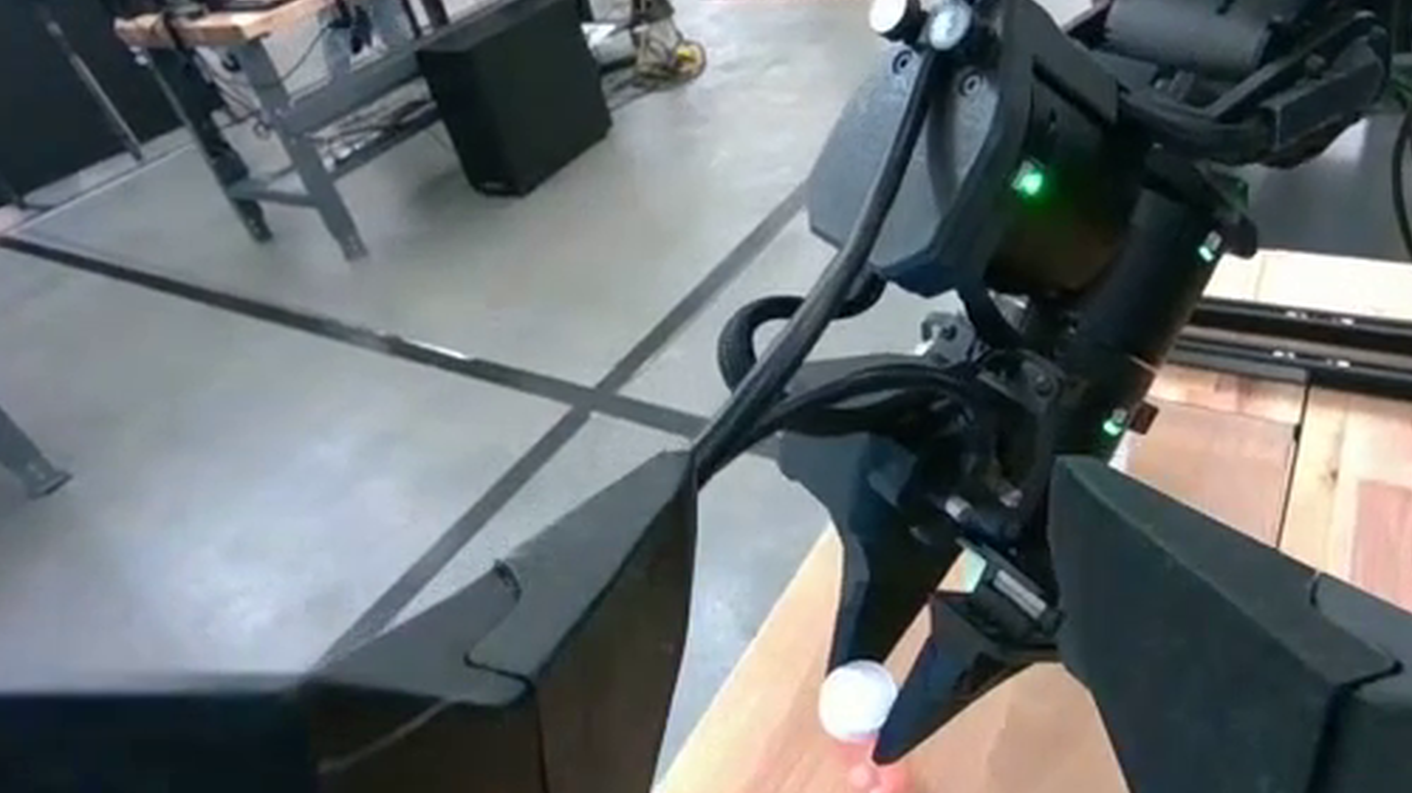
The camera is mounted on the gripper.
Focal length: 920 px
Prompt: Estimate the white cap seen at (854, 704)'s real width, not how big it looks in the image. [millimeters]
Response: 25 millimeters

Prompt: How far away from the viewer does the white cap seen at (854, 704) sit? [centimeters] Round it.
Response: 30 centimeters

